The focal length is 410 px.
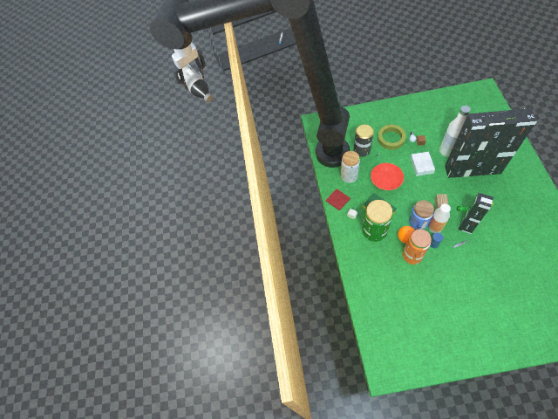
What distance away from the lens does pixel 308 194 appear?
2253 mm

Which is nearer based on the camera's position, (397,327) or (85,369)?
(397,327)

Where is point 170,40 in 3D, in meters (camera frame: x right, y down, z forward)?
(-0.308, -0.479, 1.175)

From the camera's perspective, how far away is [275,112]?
2.551 m

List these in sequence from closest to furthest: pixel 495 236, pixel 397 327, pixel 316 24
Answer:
pixel 316 24, pixel 397 327, pixel 495 236

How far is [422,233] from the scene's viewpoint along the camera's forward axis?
1274 millimetres

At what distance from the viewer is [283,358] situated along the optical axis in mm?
768

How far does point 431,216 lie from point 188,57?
93.8 centimetres

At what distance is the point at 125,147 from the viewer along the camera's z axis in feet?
8.308

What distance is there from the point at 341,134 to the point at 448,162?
42.0 centimetres

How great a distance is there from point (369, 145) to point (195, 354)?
3.988 ft

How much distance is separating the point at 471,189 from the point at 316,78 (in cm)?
70.7

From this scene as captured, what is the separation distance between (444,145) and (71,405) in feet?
6.332

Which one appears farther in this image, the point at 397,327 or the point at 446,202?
the point at 446,202

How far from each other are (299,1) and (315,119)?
2.370ft

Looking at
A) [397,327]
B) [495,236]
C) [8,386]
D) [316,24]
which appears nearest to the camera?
[316,24]

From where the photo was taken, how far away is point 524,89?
2.445 metres

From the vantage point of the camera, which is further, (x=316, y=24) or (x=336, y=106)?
(x=336, y=106)

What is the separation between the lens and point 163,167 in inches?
95.88

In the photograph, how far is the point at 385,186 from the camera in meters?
1.530

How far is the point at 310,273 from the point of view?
6.691ft

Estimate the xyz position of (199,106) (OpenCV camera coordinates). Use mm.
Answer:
(-507, -651, 2633)

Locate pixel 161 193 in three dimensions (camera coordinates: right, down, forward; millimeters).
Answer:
(-665, -92, 2349)
